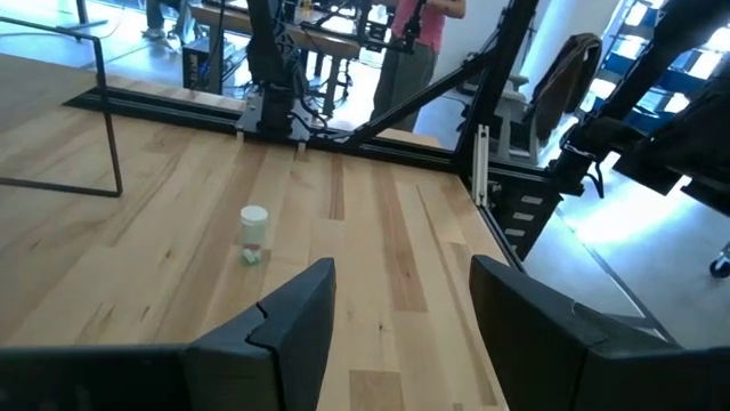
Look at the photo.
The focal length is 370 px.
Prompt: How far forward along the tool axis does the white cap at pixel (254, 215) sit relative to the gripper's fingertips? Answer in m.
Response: About 0.253m

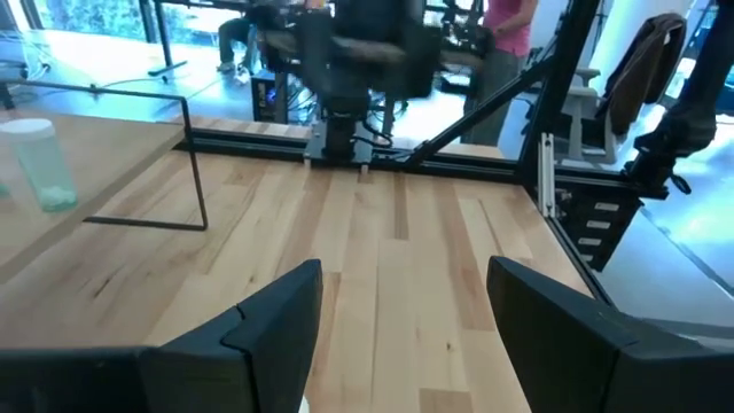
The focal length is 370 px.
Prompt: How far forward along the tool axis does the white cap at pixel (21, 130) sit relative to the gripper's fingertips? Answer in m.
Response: About 0.148m

